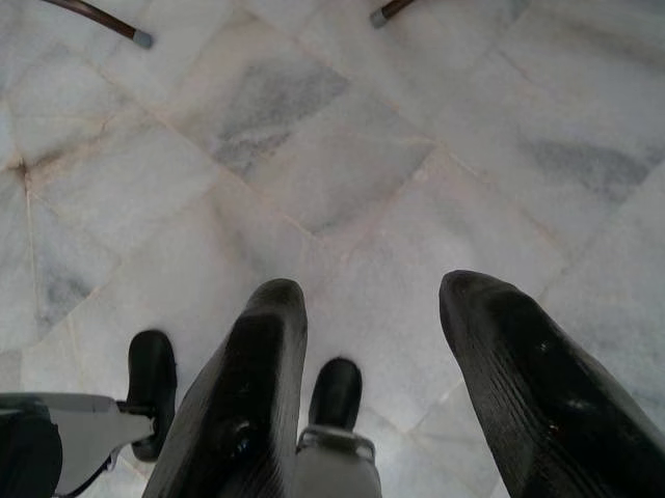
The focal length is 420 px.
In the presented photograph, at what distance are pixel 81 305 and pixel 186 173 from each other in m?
0.278

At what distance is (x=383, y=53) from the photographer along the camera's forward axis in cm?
72.7

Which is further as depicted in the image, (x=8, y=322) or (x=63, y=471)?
(x=8, y=322)

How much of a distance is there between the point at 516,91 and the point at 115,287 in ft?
2.439

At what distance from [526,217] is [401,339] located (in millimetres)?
277

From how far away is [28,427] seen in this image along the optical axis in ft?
1.134

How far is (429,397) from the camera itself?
0.633 m

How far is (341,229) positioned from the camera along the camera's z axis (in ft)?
2.239

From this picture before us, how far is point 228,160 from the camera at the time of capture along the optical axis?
719mm

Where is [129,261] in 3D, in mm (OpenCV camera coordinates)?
(-339, 24, 699)

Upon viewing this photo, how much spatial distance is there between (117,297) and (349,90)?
20.51 inches

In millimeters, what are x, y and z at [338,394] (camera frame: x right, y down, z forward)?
(8, 216, 615)

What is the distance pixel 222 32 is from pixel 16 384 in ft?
2.276

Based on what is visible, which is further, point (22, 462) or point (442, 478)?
point (442, 478)

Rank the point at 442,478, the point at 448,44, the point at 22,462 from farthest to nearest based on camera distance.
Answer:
1. the point at 448,44
2. the point at 442,478
3. the point at 22,462

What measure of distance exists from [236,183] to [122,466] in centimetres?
47.8

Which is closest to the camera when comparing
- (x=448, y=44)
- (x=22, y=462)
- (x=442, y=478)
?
(x=22, y=462)

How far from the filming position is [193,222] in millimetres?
704

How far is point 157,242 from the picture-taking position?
702mm

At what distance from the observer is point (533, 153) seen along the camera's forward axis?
2.228 feet

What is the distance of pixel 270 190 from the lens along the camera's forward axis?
0.703 meters

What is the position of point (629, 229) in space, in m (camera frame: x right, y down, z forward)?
(0.461, -0.028, 0.650)

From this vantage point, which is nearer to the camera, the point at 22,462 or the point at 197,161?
the point at 22,462
